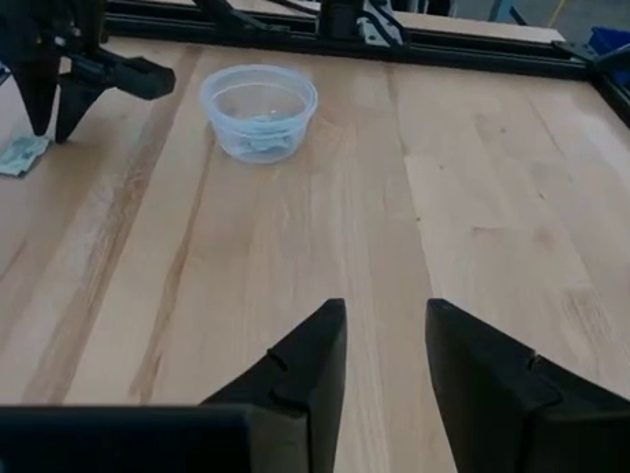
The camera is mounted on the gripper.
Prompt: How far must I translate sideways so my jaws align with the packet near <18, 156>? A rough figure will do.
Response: Left 29 centimeters

